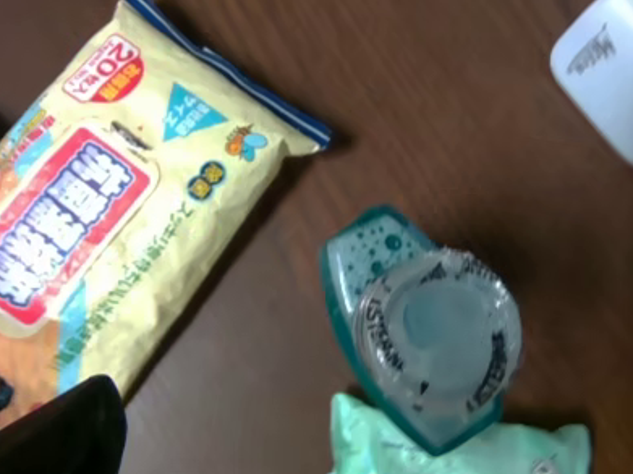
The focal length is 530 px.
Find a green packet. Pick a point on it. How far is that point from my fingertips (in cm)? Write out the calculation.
Where the fingertips would meet: at (371, 410), depth ~ 9.5 cm
Green packet: at (523, 461), depth ~ 23.5 cm
Ahead = object depth - fingertip depth = 23.5 - 9.5 = 14.0 cm
Right of the fingertips ~ 6.8 cm
Down from the fingertips ~ 7.5 cm
Total distance = sqrt(ahead**2 + right**2 + down**2) = sqrt(14.0**2 + 6.8**2 + 7.5**2) = 17.3 cm
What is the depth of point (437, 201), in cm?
28.6
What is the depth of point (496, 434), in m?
0.241
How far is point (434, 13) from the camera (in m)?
0.308
